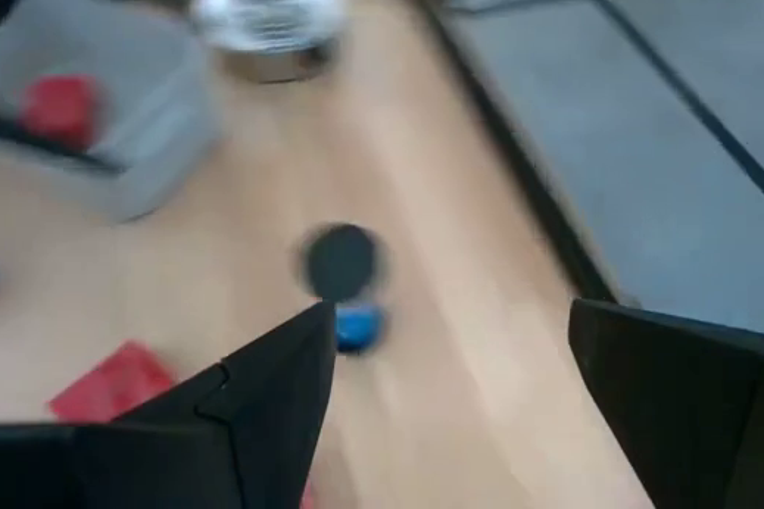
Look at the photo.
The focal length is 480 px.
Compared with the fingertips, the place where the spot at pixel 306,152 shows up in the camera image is higher.
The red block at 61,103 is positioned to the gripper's left.
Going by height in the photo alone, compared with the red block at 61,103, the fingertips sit lower.
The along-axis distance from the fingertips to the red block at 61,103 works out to 0.302 meters.
